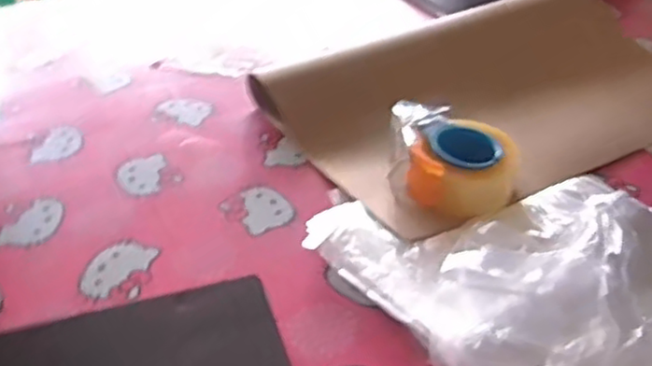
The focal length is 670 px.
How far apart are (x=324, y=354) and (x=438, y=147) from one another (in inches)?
10.93

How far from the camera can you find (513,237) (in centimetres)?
66.9

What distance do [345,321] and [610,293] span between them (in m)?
0.243

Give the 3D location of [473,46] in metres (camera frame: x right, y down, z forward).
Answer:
(0.218, -0.202, 0.995)

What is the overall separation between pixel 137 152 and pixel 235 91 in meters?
0.178

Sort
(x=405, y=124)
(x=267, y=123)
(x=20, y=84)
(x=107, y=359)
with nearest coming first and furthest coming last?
1. (x=107, y=359)
2. (x=405, y=124)
3. (x=267, y=123)
4. (x=20, y=84)

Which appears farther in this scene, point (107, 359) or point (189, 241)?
point (189, 241)

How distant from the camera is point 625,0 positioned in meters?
1.298

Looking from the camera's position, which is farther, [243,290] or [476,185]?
[476,185]

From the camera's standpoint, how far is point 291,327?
0.634 metres

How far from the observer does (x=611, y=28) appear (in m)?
0.975

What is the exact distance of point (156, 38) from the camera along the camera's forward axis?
1095 millimetres

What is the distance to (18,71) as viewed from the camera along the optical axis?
1.056 m

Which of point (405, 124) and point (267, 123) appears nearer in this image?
point (405, 124)

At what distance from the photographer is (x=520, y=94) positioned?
100.2cm

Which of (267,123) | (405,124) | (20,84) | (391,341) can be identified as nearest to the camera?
(391,341)

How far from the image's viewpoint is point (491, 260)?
64.4cm

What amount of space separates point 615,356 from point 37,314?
530mm

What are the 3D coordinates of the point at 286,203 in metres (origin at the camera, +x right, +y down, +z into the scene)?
(-0.046, 0.023, 0.783)

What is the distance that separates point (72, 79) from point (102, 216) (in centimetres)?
34.9

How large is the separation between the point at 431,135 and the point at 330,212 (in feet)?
0.482

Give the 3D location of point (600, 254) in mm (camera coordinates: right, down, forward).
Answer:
(263, 69, 648)

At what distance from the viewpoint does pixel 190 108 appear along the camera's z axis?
0.929 meters
